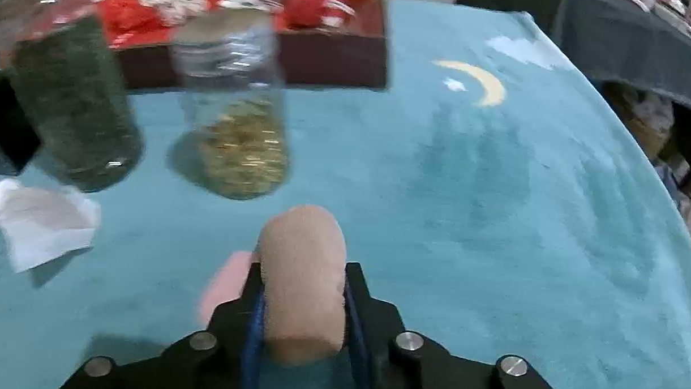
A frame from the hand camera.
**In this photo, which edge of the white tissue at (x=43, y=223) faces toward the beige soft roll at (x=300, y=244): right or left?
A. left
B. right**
B

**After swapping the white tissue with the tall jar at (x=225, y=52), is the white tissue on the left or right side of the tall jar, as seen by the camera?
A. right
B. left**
A

